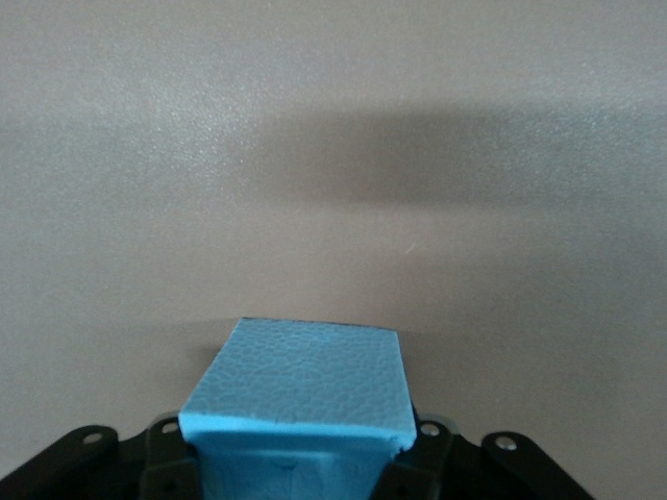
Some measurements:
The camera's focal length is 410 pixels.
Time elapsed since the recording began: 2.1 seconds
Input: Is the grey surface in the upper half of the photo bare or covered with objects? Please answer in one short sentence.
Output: The grey surface is bare.
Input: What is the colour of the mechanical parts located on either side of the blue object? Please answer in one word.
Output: Black
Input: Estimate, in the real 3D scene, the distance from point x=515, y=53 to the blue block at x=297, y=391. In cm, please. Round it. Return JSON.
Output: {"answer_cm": 12}
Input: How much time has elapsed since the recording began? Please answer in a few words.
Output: 2.1 seconds
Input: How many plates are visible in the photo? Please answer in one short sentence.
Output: There are no plates visible in the photo.
